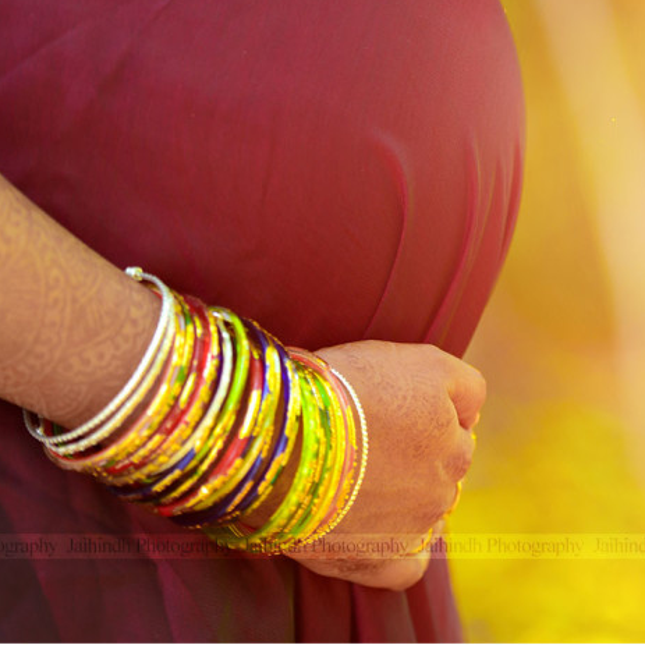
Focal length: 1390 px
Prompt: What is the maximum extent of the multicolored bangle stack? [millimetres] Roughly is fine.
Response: 114

